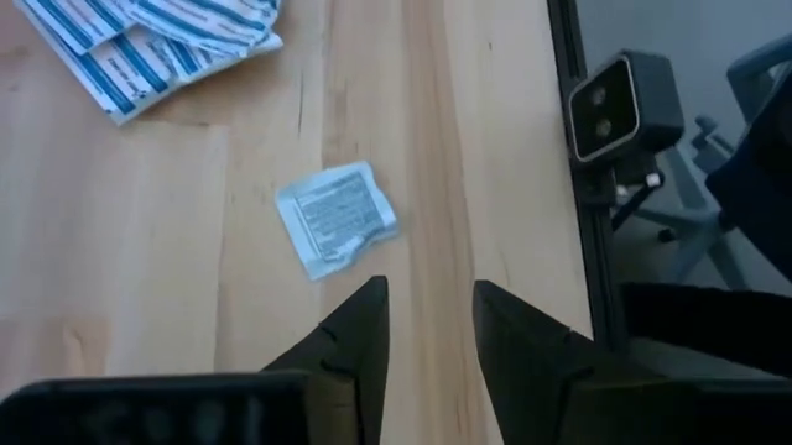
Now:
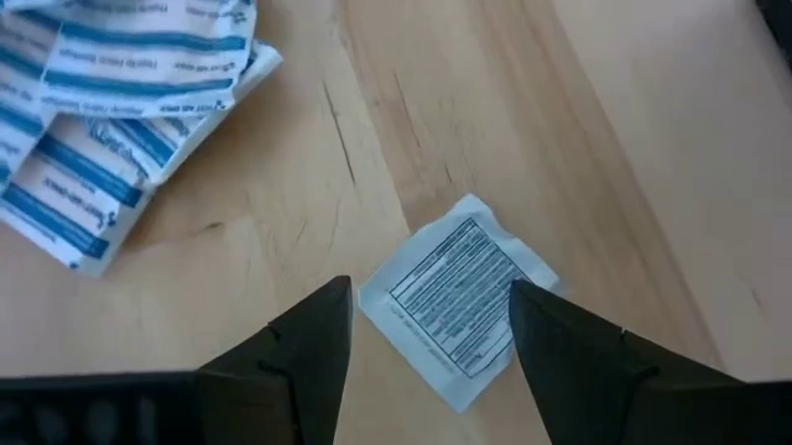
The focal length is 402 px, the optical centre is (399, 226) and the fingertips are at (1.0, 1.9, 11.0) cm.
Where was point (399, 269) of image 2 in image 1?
[306, 187]
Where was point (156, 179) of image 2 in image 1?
[182, 80]
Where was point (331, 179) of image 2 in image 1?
[285, 124]
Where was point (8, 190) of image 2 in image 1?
[83, 55]
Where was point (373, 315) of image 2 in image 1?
[281, 208]
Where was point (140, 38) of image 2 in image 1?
[203, 3]
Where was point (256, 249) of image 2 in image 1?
[224, 146]
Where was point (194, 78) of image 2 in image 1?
[227, 35]
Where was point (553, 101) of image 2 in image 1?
[433, 127]
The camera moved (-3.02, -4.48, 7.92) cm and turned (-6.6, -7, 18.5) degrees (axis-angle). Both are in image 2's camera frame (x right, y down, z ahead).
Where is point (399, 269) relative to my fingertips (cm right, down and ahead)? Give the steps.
Same point in image 1: (306, 187)
Lens distortion: small
Without the rotation = (306, 187) rotated by (6.6, 7, -18.5) degrees = (340, 165)
Parallax in y = 165 − 269 = -104 px
Pixels from centre = 165 − 226 = -61 px
Depth = (focal length × move down − pixels from centre × move ahead) / parallax = (402 × (-4.48) − (-61) × 7.92) / (-104) = (-1800.96 − (-483.12)) / (-104) = -1317.84 / (-104) = 12.7 cm
Right of the camera = (x − centre x) × depth / focal length = (399 − 399) × 12.7 / 402 = 0.0 cm
Down from the camera = (y − centre y) × depth / focal length = (269 − 226) × 12.7 / 402 = 1.4 cm
Offset = (right, down, depth) − fingertips = (0.0, 1.4, 12.7) − (1.0, 1.9, 11.0) = (-1.0, -0.5, 1.7) cm
If I closed now, would that point be between the fingertips? no
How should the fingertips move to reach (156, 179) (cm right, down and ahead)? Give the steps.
Same point in image 1: (182, 80)
Lens distortion: small
Without the rotation = (182, 80) rotated by (6.6, 7, -18.5) degrees = (194, 106)
Parallax in y = 106 − 179 = -73 px
Pixels from centre = 106 − 226 = -120 px
Depth = (focal length × move down − pixels from centre × move ahead) / parallax = (402 × (-4.48) − (-120) × 7.92) / (-73) = (-1800.96 − (-950.4)) / (-73) = -850.56 / (-73) = 11.7 cm
Right of the camera = (x − centre x) × depth / focal length = (156 − 399) × 11.7 / 402 = -7.1 cm
Down from the camera = (y − centre y) × depth / focal length = (179 − 226) × 11.7 / 402 = -1.4 cm
Offset = (right, down, depth) − fingertips = (-7.1, -1.4, 11.7) − (1.0, 1.9, 11.0) = (-8.1, -3.3, 0.7) cm
If I closed now, would that point be between the fingertips? no
